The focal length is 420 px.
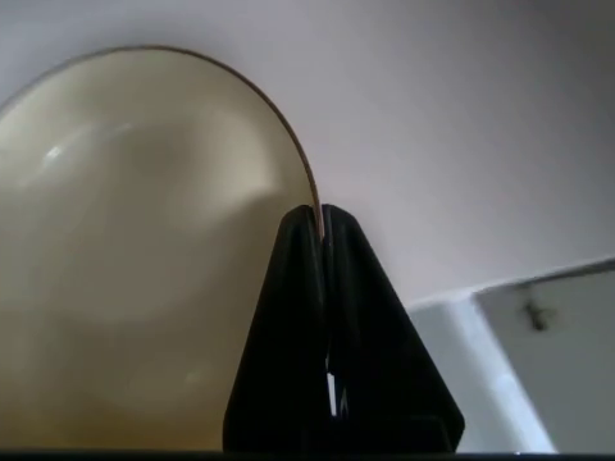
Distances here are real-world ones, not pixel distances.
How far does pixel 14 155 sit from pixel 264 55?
0.339ft

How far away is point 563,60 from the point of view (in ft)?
0.535

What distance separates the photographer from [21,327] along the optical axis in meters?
0.148

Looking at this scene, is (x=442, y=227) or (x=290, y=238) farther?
(x=442, y=227)

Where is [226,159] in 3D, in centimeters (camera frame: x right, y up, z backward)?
(-2.9, 2.5, -14.8)

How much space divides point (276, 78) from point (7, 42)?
0.126 meters

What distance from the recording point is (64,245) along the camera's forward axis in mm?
155

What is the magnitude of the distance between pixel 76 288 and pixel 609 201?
0.197 metres

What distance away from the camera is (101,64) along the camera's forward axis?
0.142m

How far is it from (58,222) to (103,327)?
0.044 metres

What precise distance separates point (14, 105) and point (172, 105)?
0.184 ft

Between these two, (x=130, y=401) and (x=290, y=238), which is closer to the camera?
(x=290, y=238)

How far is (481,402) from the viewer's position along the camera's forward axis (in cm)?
51.3

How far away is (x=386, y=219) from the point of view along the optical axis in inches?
6.20

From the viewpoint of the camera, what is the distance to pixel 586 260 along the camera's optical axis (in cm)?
15.3

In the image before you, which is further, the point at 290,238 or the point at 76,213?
the point at 76,213

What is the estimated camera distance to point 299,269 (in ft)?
0.308

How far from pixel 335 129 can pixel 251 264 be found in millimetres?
62

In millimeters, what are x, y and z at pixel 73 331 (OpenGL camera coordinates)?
(-87, -37, -151)

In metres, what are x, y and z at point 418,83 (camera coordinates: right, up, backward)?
(0.043, 0.057, -0.166)

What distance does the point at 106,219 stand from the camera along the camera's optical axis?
0.510 feet
